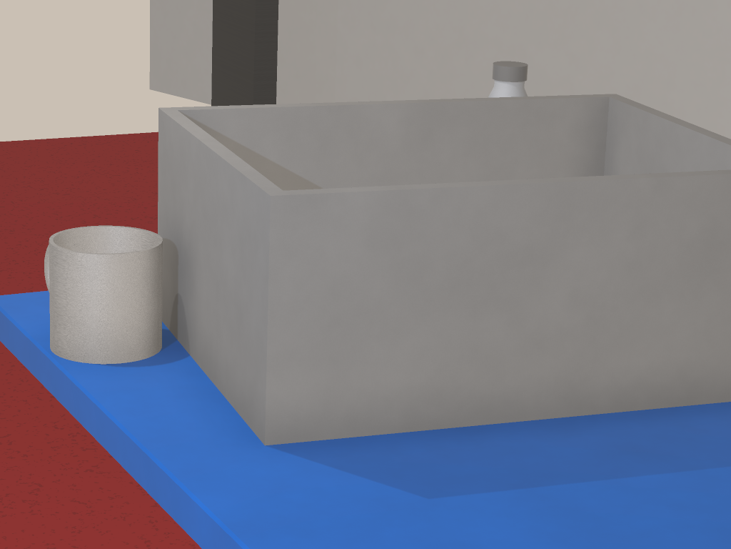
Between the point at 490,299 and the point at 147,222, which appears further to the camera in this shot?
the point at 147,222

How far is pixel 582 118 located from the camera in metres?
1.581

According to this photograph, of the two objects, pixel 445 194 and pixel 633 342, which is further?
pixel 633 342

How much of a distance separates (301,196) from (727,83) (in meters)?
4.088

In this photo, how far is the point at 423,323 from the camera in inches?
49.47

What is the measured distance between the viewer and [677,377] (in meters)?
1.337

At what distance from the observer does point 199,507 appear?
45.03 inches

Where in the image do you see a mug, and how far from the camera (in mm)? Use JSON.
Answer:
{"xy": [105, 294], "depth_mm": 1375}

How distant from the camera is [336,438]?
125.7cm

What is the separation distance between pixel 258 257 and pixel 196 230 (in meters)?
0.159

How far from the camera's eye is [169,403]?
1312mm

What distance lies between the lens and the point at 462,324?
1267 mm

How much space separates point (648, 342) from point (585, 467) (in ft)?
0.449

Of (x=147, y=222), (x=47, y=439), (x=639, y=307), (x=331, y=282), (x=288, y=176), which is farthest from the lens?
(x=147, y=222)

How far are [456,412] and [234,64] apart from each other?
3411 mm

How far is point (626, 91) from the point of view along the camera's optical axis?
5387mm

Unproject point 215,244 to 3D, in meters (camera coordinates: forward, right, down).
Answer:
(1.329, -0.107, -0.022)

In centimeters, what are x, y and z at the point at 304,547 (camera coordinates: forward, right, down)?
(108.6, -3.5, 15.8)
